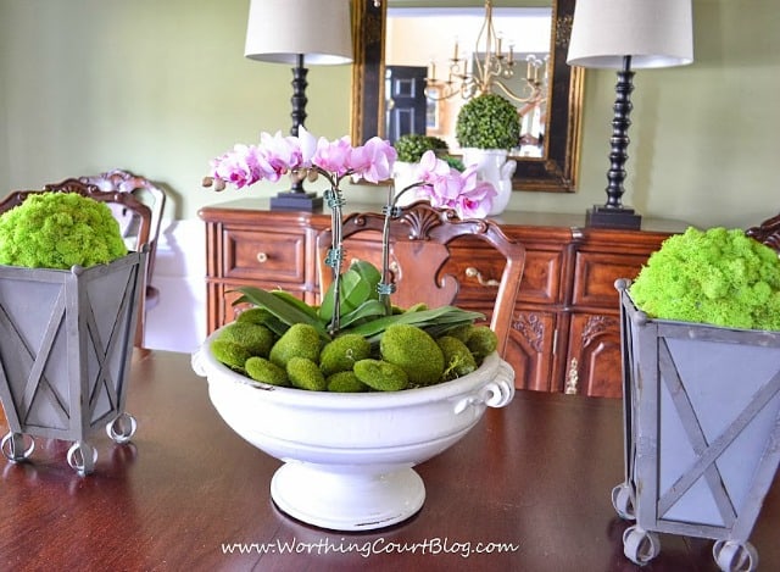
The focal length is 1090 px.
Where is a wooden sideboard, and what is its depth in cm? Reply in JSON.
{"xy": [544, 305], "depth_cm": 269.7}
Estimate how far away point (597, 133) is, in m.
3.010
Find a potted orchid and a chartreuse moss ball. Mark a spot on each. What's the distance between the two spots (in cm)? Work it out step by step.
Potted orchid: at (350, 353), depth ~ 141.8 cm
Chartreuse moss ball: at (412, 353), depth ~ 141.2 cm
Offset in the image plane ~ 8.0 cm
Depth offset = 141.8 - 141.2 = 0.6 cm
Distance = sqrt(offset in the image plane**2 + depth offset**2) = sqrt(8.0**2 + 0.6**2) = 8.0 cm
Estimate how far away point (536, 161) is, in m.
3.023
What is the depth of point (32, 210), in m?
1.502
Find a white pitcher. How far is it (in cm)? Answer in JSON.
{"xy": [492, 173], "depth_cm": 278.6}
